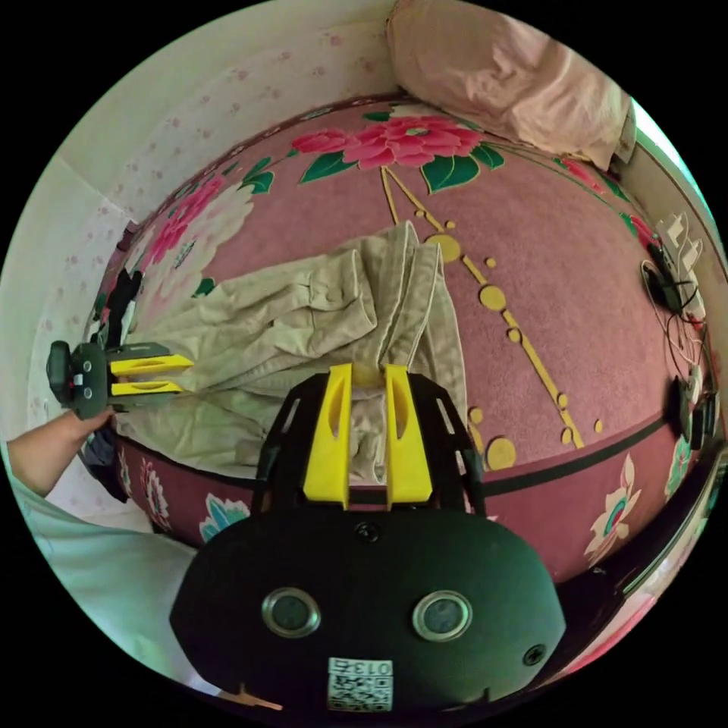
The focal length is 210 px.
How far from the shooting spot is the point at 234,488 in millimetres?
244

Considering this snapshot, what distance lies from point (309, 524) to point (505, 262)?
328 millimetres

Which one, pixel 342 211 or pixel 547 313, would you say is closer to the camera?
pixel 547 313

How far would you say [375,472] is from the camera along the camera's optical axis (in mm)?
183

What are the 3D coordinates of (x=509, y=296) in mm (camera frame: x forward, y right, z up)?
(219, 176, 90)

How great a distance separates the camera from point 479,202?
26.2cm

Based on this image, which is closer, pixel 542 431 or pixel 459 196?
pixel 542 431

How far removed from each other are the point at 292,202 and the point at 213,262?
0.716 feet

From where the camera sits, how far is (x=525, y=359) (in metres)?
0.201

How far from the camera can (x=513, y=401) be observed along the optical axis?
0.196 meters

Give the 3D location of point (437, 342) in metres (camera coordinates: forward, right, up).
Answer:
(0.195, 0.067, 0.027)

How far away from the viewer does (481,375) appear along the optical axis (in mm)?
211

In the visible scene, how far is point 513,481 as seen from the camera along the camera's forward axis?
0.589 ft

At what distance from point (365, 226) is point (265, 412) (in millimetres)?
305

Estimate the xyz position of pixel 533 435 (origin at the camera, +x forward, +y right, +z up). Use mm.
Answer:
(183, 181, -70)

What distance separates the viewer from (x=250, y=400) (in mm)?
228

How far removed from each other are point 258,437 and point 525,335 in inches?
12.85

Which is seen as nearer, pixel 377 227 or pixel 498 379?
pixel 498 379

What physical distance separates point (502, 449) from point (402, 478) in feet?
0.616

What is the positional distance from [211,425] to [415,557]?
28.8 cm

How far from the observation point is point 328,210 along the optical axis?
0.326 meters
